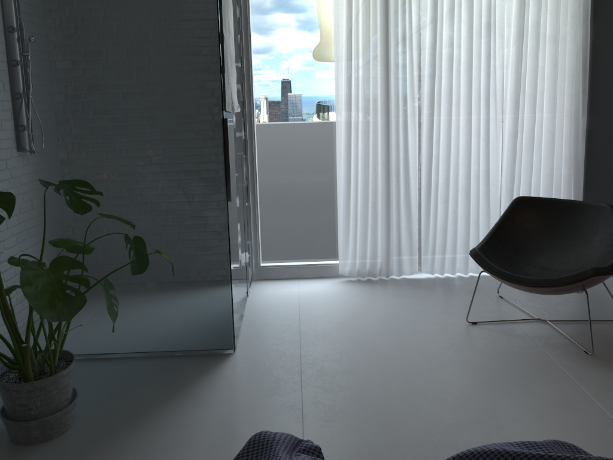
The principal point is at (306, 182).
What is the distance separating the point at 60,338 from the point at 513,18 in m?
3.50

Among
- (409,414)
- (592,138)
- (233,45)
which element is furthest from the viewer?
(592,138)

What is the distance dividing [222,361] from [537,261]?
1.99 m

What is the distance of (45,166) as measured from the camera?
2.71m

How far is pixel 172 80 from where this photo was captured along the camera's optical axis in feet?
8.75

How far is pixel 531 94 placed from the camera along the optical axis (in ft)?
12.6

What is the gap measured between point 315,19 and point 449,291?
2175 mm

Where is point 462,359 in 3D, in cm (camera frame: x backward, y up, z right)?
(-274, -91, 81)

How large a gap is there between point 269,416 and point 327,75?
245 centimetres

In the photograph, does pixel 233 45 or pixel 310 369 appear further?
pixel 233 45

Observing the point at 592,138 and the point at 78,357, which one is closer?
the point at 78,357

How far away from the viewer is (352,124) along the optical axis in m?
3.88

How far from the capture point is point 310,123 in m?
3.96

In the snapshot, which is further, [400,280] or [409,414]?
[400,280]

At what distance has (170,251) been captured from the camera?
9.17 feet

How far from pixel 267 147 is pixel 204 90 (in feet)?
4.40

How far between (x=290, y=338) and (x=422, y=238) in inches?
56.6

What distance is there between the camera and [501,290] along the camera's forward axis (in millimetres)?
3700

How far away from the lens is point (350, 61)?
12.2 ft

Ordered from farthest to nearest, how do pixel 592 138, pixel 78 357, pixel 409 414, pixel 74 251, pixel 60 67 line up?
pixel 592 138, pixel 78 357, pixel 60 67, pixel 74 251, pixel 409 414

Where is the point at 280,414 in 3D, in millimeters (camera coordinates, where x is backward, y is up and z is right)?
(-2303, -1007, -113)

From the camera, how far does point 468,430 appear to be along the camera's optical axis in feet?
7.06

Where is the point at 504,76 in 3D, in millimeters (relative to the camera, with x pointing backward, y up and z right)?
(-3819, 764, 1429)
